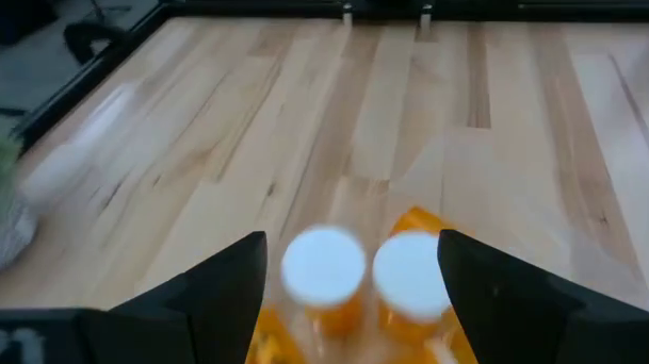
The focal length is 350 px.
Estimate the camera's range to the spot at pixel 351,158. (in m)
About 0.335 m from the camera.

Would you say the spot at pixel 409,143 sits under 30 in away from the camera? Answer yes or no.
yes

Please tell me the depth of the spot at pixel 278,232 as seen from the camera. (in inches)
Roughly 11.4 in from the viewpoint.

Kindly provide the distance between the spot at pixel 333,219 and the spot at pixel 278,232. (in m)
That's roughly 0.047 m.

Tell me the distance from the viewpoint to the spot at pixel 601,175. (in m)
The depth is 0.291 m.

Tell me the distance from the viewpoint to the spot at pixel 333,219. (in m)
The camera is 0.291 m from the spot at pixel 333,219.

